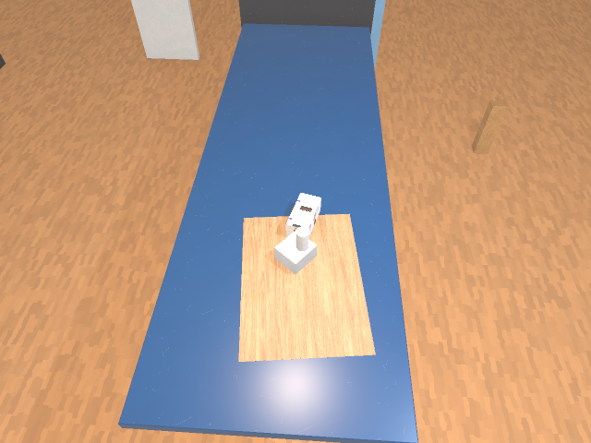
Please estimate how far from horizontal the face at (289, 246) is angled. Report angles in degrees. 0 degrees
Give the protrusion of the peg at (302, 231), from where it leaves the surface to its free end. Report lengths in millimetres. 56 mm
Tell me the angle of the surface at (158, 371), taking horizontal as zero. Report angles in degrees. 0 degrees
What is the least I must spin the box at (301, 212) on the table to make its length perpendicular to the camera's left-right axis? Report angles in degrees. 19 degrees
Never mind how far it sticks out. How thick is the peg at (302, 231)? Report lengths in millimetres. 30 mm
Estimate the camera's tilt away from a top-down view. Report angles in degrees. 41 degrees
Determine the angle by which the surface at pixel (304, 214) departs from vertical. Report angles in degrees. 90 degrees
